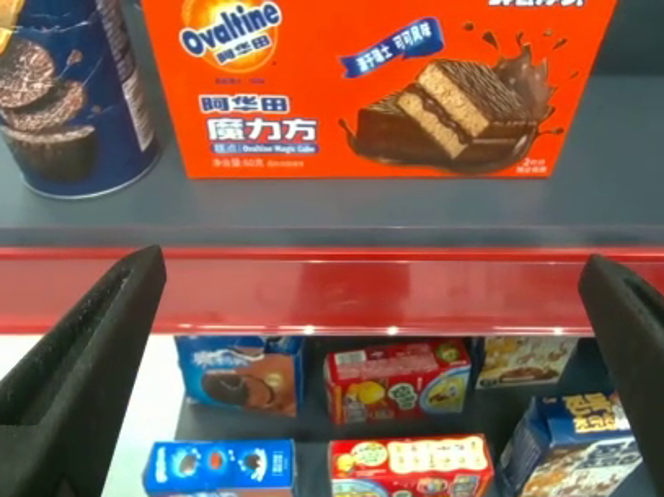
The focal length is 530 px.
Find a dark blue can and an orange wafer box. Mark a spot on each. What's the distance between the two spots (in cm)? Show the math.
Dark blue can: pixel (61, 90), depth ≈ 21.6 cm
Orange wafer box: pixel (369, 82), depth ≈ 21.8 cm
Difference across the image ≈ 12.6 cm
Depth difference = 21.8 − 21.6 = 0.2 cm
Total distance = √(difference across the image² + depth difference²) = √(12.6² + 0.2²) = 12.6 cm
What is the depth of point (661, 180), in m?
0.250
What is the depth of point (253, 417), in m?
0.620
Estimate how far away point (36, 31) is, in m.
0.199
